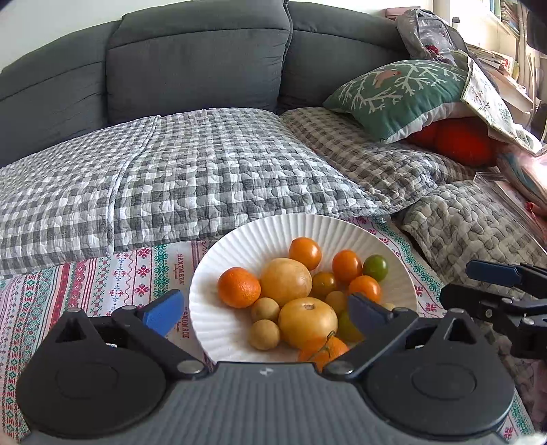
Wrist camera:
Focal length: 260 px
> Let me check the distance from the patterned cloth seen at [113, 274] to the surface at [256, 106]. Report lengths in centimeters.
Approx. 63.5 centimeters.
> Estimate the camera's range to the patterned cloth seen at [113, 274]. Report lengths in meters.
Approx. 0.270 meters.
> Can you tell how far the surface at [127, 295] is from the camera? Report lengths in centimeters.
Approx. 25.2 centimeters.
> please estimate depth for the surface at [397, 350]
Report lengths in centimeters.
Approx. 6.9 centimeters.
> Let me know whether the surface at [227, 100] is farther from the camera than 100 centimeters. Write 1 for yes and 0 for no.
0
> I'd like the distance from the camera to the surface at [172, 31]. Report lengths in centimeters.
Approx. 55.6 centimeters.
